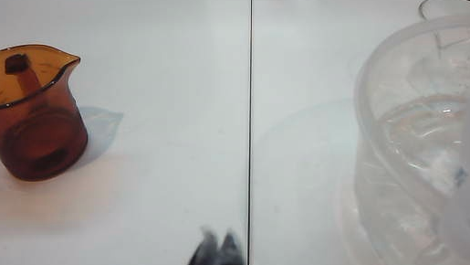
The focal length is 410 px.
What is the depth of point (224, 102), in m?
0.297
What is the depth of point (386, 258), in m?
0.203
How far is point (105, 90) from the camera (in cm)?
31.2
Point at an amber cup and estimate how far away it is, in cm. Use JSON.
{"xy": [24, 103], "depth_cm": 21.6}
